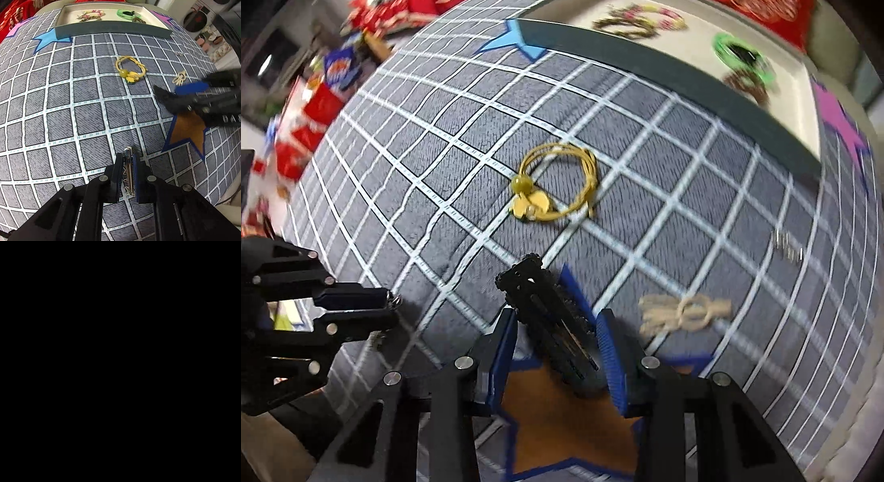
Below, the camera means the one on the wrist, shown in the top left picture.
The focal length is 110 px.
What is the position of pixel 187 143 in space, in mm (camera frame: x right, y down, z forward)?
(107, 37, 158)

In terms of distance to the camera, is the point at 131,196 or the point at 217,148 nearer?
the point at 131,196

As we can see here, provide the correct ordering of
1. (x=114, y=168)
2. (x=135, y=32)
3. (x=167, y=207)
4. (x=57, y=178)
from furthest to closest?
(x=135, y=32)
(x=57, y=178)
(x=114, y=168)
(x=167, y=207)

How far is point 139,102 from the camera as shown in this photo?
0.159m

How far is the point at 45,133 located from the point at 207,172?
0.269 meters

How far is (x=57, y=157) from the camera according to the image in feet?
0.380

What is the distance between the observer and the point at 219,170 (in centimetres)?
16.1

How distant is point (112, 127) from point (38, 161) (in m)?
0.107

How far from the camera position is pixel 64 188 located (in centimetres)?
6.0

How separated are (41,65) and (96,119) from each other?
14.5cm

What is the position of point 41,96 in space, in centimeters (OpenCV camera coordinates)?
(-11.3, -3.5, 13.2)

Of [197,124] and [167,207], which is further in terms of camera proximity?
[197,124]

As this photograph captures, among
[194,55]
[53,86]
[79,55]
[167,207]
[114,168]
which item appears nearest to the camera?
[167,207]

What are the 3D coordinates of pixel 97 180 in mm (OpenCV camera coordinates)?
(-16, 41, 71)

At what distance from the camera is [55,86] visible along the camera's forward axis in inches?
5.54

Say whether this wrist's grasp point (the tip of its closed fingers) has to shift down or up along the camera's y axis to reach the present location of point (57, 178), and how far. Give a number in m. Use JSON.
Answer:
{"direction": "down", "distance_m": 0.025}

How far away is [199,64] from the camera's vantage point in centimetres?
25.0

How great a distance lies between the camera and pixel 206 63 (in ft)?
0.902

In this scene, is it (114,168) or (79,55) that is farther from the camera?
(79,55)

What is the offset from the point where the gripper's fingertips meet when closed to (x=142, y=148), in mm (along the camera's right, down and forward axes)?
(19, -6, 12)

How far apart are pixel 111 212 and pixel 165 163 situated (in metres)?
0.098

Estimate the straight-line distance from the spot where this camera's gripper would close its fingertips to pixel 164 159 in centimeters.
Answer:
5.4

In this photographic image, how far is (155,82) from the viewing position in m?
0.179

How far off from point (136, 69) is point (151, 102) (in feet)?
0.210

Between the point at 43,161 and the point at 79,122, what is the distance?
0.226 ft

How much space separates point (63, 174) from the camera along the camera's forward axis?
0.112 meters

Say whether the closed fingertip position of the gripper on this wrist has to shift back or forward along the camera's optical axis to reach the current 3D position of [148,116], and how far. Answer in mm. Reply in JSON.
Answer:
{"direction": "forward", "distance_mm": 28}
